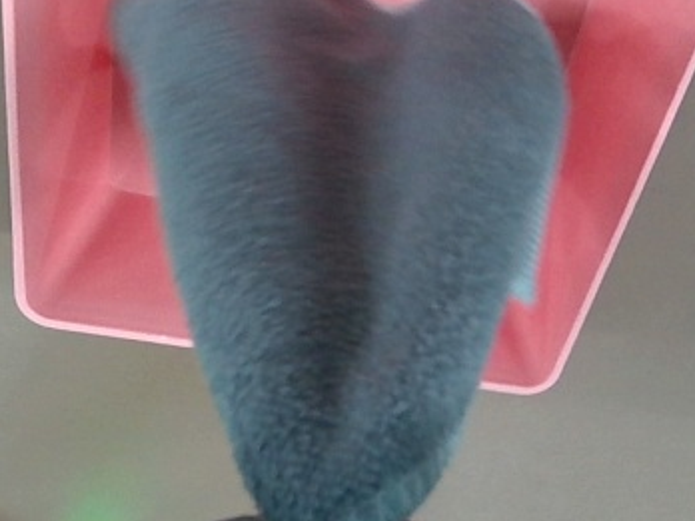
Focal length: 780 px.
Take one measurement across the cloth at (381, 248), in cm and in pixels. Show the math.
Actual size ≈ 7.7 cm
Edge pixels: (182, 299), (546, 206)
Size in the image = sqrt((546 - 182)^2 + (299 - 206)^2) = 376 px
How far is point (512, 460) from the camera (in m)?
0.538
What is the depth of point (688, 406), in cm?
51.5
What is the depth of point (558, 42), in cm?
38.0
